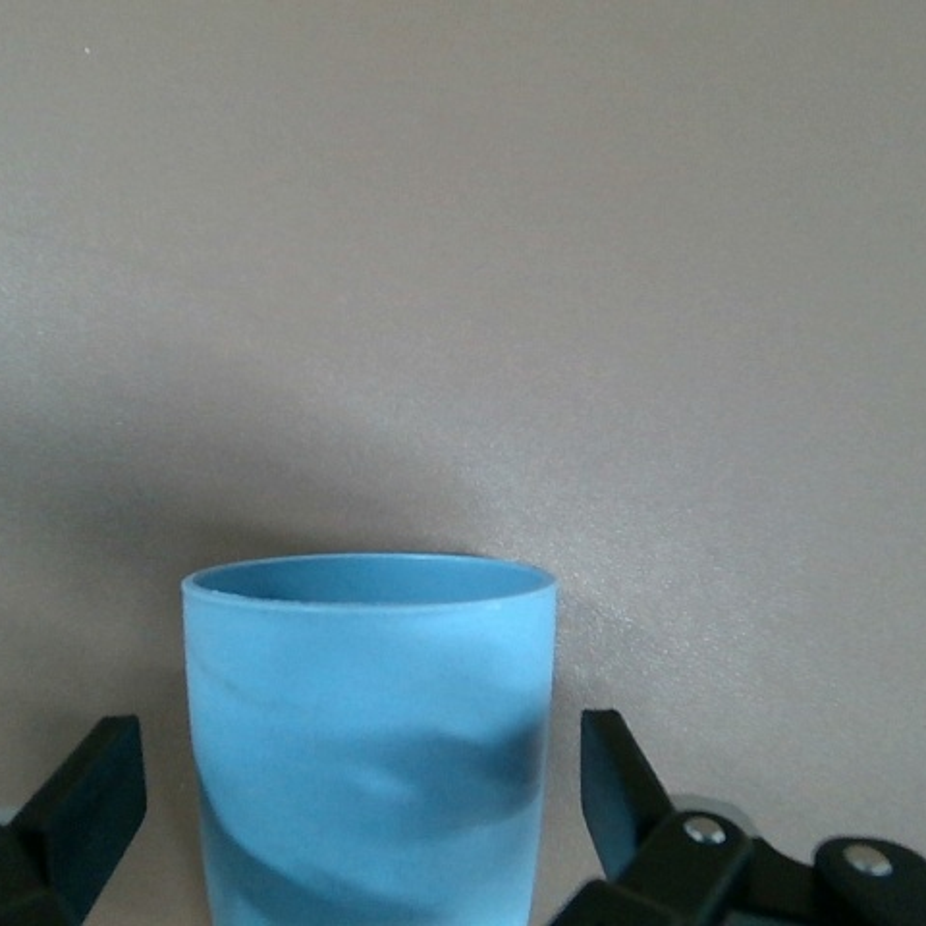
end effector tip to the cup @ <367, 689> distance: 4.2 centimetres
